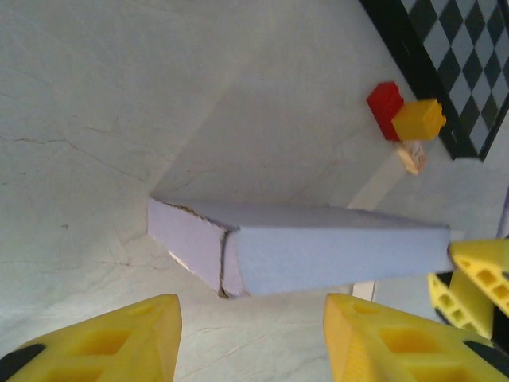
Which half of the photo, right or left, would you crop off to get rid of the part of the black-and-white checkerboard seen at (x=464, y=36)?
right
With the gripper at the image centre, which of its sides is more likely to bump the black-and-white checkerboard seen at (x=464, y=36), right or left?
right
